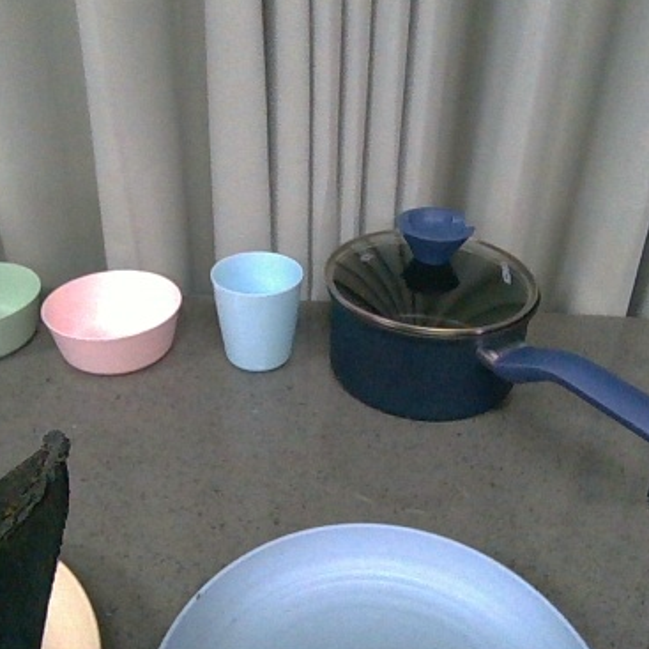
the light blue plate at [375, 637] depth (from camera) = 37.9 cm
lateral correction for the long handle = right
the long handle depth from viewpoint = 42.4 cm
required lateral move for the light blue plate = right
hand-cam up/down offset from the gripper axis to the light blue plate = 27.3 cm down
